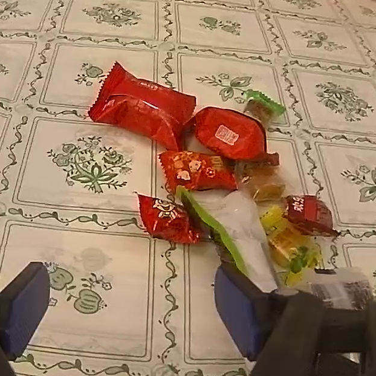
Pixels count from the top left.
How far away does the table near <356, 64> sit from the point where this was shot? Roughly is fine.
About 0.40 metres
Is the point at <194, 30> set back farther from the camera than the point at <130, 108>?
Yep
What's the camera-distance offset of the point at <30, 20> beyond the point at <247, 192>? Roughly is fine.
About 0.08 metres
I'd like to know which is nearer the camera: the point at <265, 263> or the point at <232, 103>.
The point at <265, 263>
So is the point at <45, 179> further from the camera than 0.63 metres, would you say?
Nope
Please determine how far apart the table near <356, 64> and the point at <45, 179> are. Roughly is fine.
About 0.30 metres
